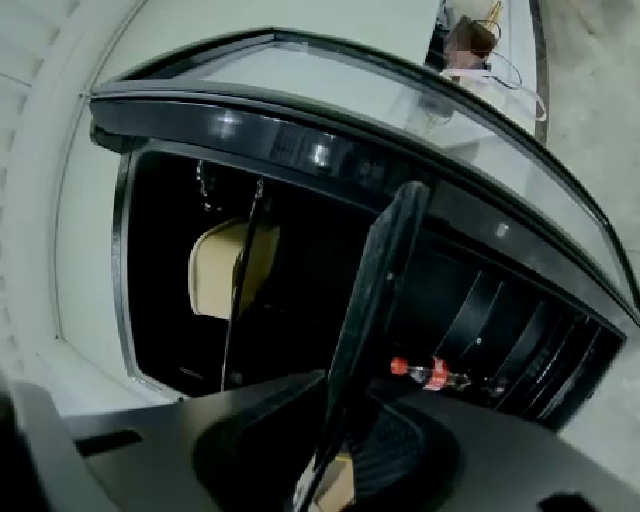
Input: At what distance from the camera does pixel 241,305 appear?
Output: 0.25 meters
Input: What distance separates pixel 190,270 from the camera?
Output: 0.21 meters
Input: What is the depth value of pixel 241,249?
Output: 0.23 meters
